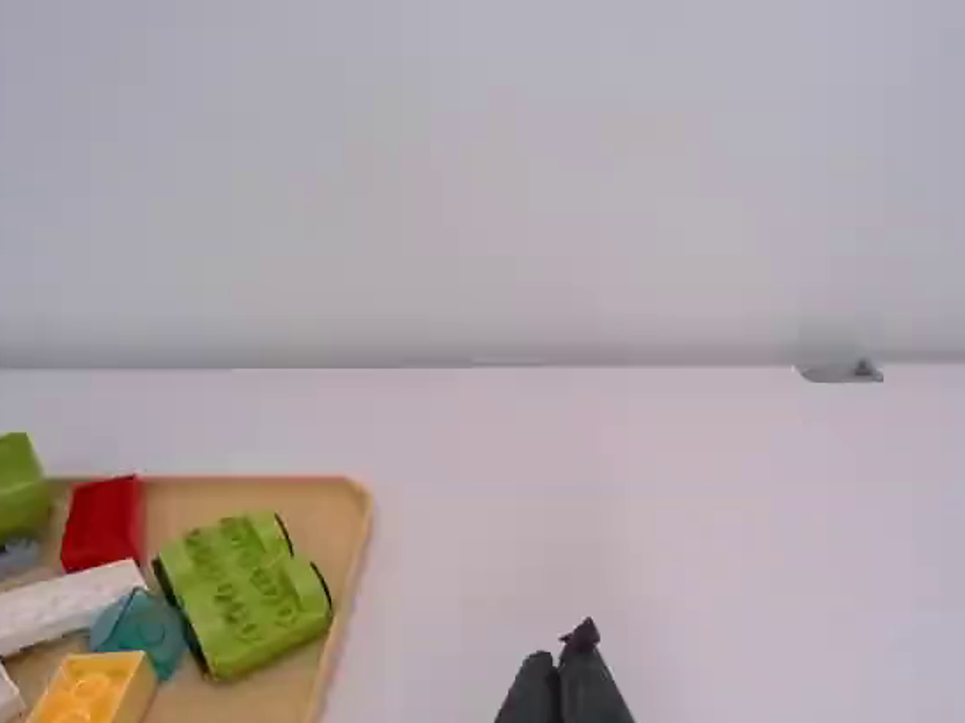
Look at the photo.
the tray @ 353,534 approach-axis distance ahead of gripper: 26 cm
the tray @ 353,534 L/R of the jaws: left
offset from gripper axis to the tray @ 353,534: left 12 cm, down 15 cm
